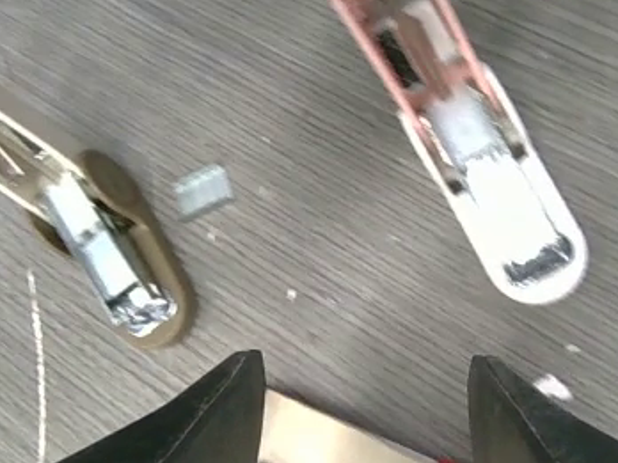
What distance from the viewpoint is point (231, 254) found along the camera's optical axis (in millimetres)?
229

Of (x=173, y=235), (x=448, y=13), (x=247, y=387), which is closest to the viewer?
(x=247, y=387)

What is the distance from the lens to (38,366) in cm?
25.2

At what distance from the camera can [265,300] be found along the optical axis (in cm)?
22.2

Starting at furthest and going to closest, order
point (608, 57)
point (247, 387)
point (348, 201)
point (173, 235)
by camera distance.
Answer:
point (173, 235) > point (348, 201) > point (608, 57) > point (247, 387)

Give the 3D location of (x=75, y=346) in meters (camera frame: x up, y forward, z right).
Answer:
(-0.040, 0.247, -0.080)

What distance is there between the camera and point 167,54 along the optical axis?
249 millimetres

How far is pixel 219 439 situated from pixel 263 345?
115mm

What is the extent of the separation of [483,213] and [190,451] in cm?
12.3

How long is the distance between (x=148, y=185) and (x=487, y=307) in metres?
0.122

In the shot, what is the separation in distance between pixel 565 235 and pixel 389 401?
0.230 ft

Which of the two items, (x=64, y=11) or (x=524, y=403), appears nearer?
(x=524, y=403)

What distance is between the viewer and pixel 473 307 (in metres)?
0.198

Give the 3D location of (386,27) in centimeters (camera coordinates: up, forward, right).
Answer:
(4.7, 16.4, 1.8)

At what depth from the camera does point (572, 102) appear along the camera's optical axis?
19.6 centimetres

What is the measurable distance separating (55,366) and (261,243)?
0.088 meters

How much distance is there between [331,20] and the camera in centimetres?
22.8

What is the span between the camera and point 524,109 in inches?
7.90

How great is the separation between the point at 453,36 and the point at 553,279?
69mm

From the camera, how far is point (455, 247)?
0.664 feet

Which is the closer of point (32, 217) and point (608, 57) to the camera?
point (608, 57)

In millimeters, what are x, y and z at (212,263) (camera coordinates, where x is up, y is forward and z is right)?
(-11, 231, -31)

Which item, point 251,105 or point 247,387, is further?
point 251,105
